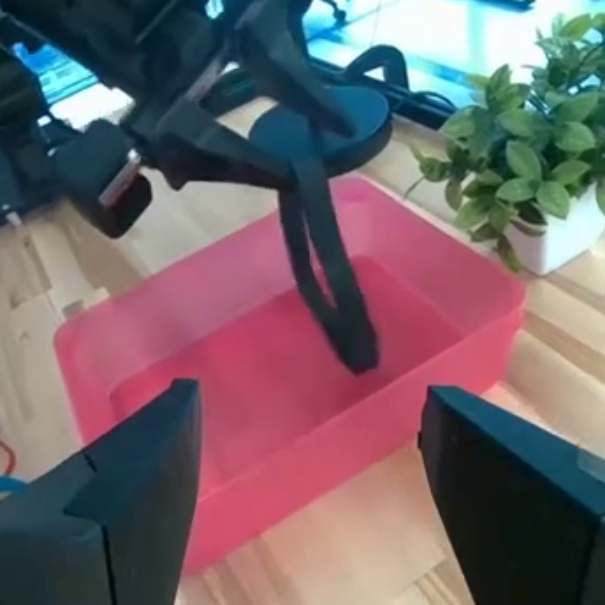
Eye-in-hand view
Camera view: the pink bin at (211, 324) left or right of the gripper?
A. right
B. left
B
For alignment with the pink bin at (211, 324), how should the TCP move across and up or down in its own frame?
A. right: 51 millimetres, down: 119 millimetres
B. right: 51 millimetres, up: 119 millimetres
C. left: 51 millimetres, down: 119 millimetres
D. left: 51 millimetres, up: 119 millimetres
C
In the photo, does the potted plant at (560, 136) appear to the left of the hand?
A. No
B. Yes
A
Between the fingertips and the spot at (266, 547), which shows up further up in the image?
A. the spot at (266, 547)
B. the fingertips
B
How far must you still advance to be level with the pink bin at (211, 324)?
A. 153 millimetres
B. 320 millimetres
B
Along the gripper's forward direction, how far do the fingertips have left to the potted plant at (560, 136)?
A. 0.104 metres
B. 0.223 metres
B
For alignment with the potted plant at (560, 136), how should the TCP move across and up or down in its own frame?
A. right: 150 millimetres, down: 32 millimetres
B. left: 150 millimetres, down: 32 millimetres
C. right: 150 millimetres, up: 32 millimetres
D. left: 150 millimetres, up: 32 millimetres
C
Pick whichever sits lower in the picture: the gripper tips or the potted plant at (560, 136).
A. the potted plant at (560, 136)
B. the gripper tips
B
